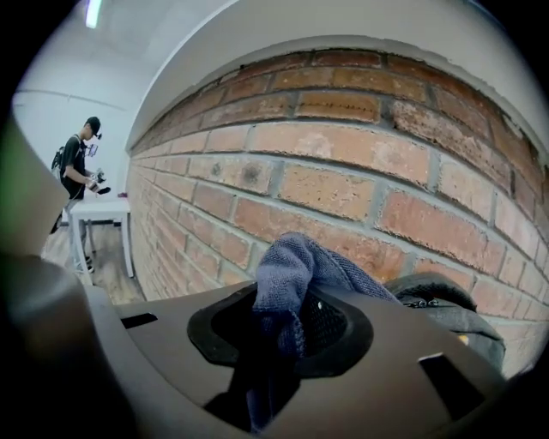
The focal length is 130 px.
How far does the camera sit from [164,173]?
33.6 cm

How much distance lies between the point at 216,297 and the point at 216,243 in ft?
0.535

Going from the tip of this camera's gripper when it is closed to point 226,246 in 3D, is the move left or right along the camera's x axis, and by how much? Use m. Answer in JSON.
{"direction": "left", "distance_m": 0.081}

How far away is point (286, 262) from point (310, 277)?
2.0 cm

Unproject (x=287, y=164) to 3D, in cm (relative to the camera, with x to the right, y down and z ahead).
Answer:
(0.9, -6.8, 15.5)

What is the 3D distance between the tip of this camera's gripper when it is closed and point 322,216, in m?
0.084

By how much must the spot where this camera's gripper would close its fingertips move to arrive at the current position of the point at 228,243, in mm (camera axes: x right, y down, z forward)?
(-77, -11, 93)

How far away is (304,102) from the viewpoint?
0.141 meters

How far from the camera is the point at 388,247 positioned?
0.110 metres

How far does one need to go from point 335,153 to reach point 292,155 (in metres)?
0.051

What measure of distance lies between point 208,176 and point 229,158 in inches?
2.34

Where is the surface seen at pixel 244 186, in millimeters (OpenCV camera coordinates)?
(-52, -47, 183)

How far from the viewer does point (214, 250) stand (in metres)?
0.216

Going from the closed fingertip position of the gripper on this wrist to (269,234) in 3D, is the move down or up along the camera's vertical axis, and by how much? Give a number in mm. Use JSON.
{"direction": "up", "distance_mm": 32}

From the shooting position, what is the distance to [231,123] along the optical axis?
198 mm

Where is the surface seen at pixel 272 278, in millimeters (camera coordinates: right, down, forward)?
(-5, 40, 81)

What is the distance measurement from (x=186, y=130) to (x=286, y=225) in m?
0.390

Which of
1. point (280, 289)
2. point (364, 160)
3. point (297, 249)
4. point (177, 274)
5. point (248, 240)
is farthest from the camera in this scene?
point (177, 274)

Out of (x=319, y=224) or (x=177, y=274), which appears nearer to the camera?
(x=319, y=224)

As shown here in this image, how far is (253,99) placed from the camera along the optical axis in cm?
17.6

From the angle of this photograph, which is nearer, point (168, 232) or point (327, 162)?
point (327, 162)

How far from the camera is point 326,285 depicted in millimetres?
86

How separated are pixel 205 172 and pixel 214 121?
116 millimetres

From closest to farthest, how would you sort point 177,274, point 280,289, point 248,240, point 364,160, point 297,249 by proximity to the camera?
point 280,289
point 297,249
point 364,160
point 248,240
point 177,274

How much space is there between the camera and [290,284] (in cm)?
7.9

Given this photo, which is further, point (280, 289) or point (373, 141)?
point (373, 141)

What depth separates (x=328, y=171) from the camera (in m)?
0.135
